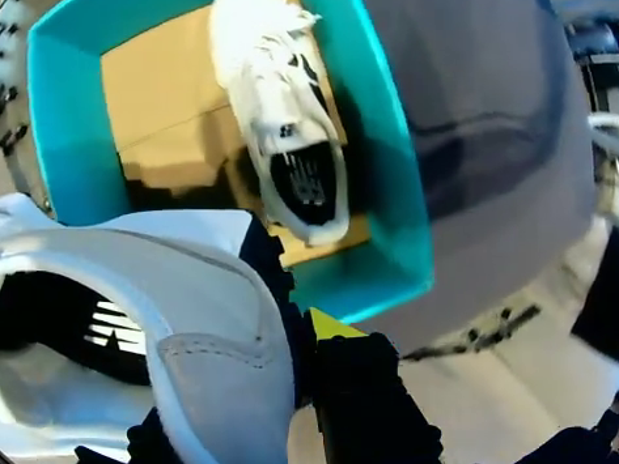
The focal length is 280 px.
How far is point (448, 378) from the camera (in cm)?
101.5
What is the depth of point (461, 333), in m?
1.309
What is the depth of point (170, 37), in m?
0.281
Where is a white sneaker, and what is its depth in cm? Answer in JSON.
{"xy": [289, 132], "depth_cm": 21.0}
